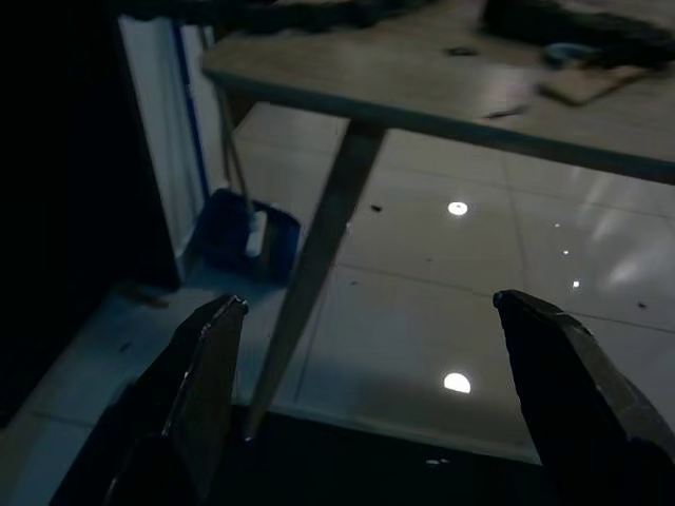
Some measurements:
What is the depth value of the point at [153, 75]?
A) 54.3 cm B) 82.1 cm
B)

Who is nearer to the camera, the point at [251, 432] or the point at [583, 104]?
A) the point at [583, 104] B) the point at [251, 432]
A)

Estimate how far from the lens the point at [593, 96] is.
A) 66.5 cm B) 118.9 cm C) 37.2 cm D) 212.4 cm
C)

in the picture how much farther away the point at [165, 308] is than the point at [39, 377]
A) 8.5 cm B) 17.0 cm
B)

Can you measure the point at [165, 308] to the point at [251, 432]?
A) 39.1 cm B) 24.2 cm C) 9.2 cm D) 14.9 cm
A)

